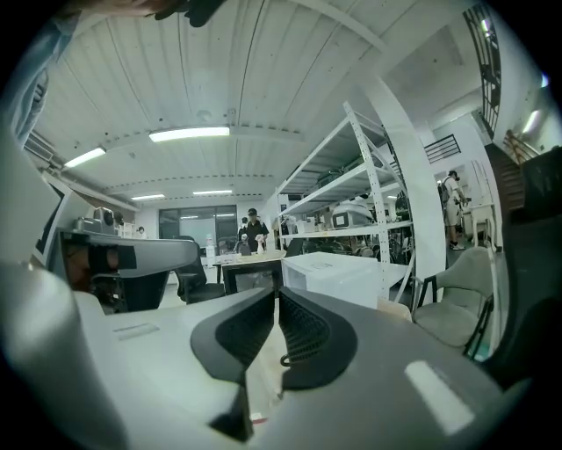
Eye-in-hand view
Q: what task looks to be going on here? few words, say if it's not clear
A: unclear, no object being handled
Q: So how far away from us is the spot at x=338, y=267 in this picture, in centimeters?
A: 44
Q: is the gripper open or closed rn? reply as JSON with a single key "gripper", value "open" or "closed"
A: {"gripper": "open"}
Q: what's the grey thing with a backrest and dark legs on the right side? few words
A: a chair
